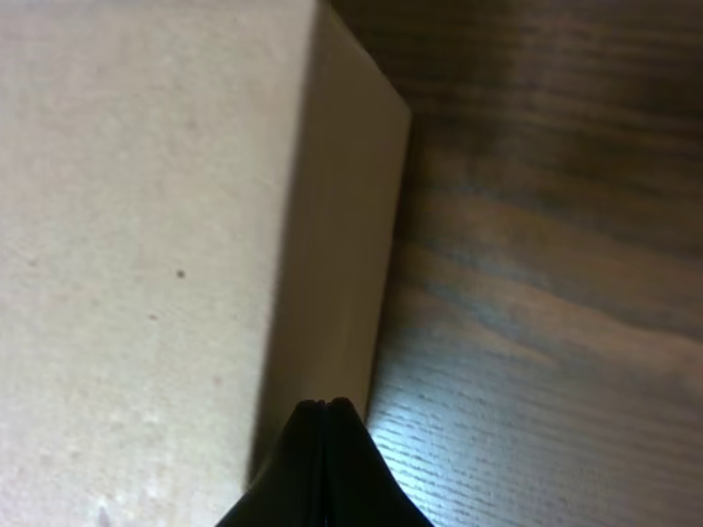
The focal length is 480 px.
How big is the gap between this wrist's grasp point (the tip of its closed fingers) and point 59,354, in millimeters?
58

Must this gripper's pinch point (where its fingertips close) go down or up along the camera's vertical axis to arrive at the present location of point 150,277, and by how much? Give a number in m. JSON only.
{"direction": "up", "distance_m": 0.032}

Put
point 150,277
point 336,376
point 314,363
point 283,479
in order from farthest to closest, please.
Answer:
point 336,376 → point 314,363 → point 150,277 → point 283,479

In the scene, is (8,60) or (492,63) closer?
(8,60)

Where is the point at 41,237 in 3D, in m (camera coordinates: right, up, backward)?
(-0.066, 0.005, -0.097)

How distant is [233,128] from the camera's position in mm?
85

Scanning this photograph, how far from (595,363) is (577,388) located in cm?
1.0

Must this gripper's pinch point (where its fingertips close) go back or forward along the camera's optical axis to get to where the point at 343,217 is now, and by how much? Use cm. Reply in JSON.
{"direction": "forward", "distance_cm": 2.0}

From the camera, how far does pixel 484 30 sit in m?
0.166

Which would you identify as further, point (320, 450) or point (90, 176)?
point (90, 176)

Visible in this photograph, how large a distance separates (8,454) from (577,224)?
0.569 ft

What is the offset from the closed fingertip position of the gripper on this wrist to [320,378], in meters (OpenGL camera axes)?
(-0.003, 0.006, -0.023)

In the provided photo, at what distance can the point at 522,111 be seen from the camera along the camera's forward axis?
16.5cm

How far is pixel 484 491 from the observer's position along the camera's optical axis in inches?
7.02

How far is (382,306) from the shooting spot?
0.603 ft

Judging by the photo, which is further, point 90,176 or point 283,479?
point 90,176

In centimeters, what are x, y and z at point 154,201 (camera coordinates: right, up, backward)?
(-3.8, 1.2, -8.9)

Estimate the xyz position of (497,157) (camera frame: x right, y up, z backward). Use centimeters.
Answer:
(5.1, 3.7, -16.8)

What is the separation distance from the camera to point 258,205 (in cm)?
8.5

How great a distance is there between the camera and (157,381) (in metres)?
0.090

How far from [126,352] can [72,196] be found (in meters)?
0.034

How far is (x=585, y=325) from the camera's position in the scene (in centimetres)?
16.5

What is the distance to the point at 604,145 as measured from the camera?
0.159 metres

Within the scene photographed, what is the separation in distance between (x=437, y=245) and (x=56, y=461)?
0.132m

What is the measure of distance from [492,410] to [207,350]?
4.86 inches

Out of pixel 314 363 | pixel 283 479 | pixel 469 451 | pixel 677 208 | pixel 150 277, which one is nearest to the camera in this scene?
pixel 283 479

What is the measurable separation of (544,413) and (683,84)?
11.6 centimetres
